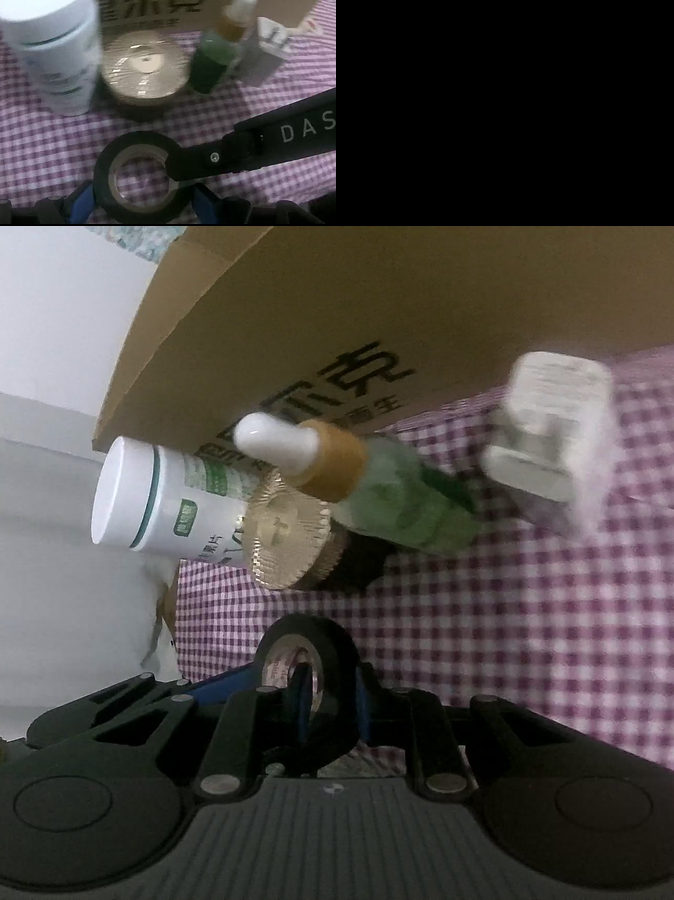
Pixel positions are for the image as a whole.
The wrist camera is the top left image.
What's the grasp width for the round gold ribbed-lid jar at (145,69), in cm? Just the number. 5.6
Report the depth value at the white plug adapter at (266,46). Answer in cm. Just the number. 15.8
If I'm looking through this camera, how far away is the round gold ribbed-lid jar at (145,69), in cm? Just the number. 14.7
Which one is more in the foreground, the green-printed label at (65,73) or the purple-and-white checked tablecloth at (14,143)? green-printed label
